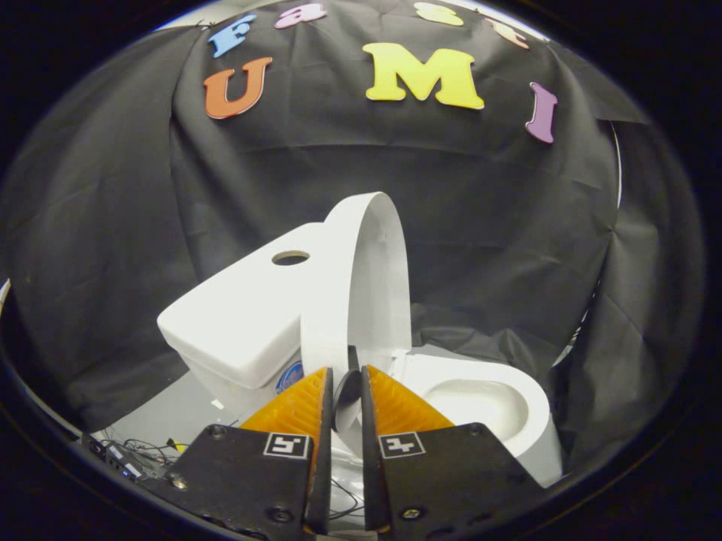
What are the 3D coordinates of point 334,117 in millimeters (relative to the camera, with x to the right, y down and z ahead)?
(-86, -624, 689)

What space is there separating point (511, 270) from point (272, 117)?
1.208 metres

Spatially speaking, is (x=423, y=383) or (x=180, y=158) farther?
(x=180, y=158)

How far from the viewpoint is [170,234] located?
79.6 cm

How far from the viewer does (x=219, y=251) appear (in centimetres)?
99.1

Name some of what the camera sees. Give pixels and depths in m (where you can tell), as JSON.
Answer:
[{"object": "small box", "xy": [136, 458]}, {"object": "grey floor", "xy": [177, 413], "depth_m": 0.550}, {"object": "toilet lid", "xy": [362, 285]}]

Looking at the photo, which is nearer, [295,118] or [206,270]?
[295,118]

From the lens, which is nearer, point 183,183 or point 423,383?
point 423,383

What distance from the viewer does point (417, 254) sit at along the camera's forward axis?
3.236 feet

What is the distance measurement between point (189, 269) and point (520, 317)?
5.250 feet

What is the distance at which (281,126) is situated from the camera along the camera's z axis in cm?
72.0

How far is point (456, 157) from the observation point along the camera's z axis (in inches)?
28.64

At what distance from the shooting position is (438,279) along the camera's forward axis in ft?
3.362

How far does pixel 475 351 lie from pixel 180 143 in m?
1.808

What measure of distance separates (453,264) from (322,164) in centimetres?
69.6

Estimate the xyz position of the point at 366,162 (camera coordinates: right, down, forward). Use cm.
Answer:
(2.4, -44.6, 79.4)

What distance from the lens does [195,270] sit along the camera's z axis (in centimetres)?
96.6

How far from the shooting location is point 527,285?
2.937ft
